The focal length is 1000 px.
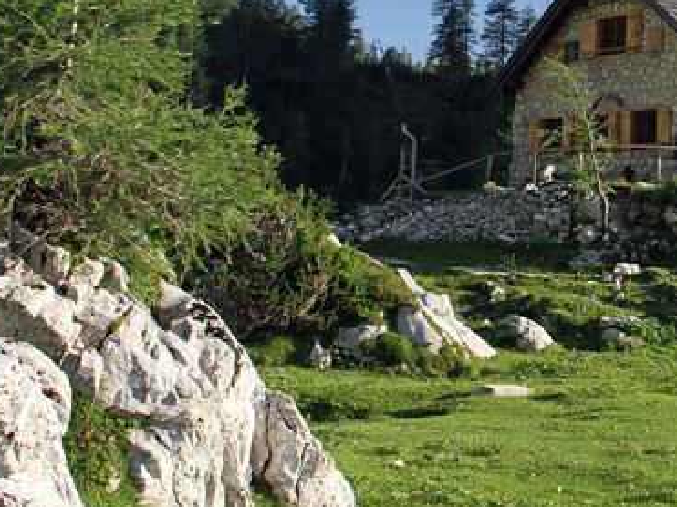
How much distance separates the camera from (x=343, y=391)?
19.0 metres

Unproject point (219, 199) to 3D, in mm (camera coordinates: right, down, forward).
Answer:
(-1482, -708, 13196)

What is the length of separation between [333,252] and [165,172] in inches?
423

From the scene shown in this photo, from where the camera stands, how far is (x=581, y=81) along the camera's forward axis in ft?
106

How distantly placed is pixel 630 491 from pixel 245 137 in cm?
677

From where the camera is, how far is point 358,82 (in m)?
75.4

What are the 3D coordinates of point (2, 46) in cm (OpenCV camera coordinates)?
(-385, -244, 1222)

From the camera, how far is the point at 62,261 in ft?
38.0

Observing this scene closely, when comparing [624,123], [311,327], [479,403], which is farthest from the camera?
[624,123]

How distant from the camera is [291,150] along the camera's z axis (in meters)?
67.4

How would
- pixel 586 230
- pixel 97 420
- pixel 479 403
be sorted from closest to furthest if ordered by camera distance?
pixel 97 420 → pixel 479 403 → pixel 586 230

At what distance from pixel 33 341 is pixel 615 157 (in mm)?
27474

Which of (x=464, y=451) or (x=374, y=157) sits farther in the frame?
(x=374, y=157)

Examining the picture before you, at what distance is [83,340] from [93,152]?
218 centimetres

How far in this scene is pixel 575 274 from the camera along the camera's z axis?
26.9 m

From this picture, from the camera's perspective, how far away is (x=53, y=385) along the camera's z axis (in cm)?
1020

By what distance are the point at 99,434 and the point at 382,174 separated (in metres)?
58.4

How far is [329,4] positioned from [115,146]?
2666 inches

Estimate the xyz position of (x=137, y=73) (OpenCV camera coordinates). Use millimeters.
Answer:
(-2442, -2241, 12746)

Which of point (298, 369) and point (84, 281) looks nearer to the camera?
point (84, 281)

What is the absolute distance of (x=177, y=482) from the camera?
34.9 ft

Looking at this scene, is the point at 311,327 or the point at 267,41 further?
the point at 267,41

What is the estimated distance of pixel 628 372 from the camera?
20.4 m
